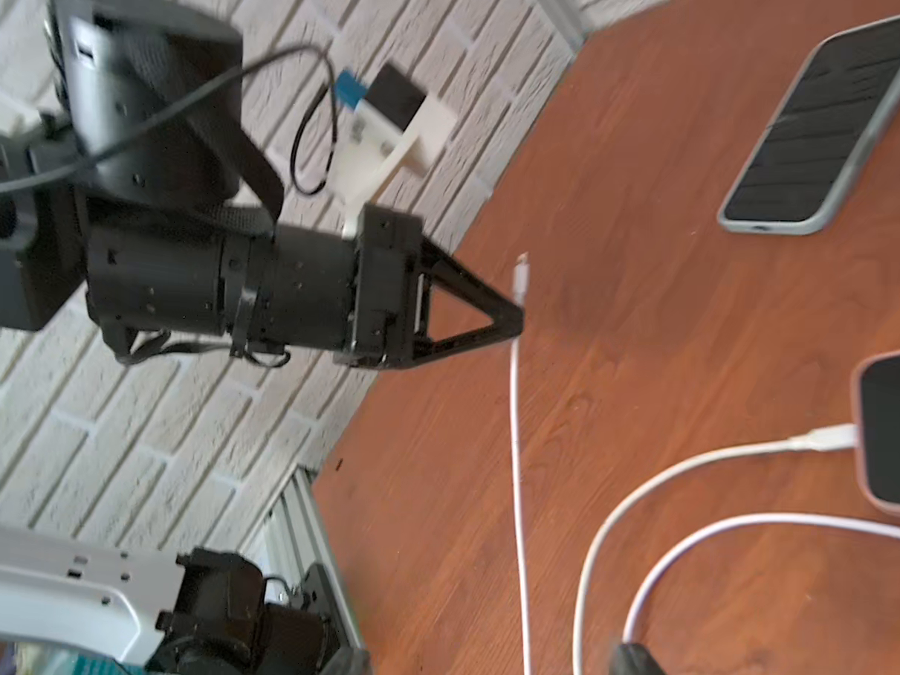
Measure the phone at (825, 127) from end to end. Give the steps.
Actual size: about 15.6 cm
Opposite edges: (765, 233), (888, 18)
Size in the image = sqrt((888 - 765)^2 + (233 - 18)^2) = 248 px
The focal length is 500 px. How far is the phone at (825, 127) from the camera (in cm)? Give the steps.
Distance from the camera = focal length * actual size / size in the image = 500 * 15.6 / 248 = 31.5 cm
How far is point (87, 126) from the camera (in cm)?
18.7
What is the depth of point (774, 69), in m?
0.397
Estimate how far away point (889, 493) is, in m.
0.215
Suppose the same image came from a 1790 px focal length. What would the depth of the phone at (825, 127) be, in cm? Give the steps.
Distance from the camera = focal length * actual size / size in the image = 1790 * 15.6 / 248 = 112.6 cm
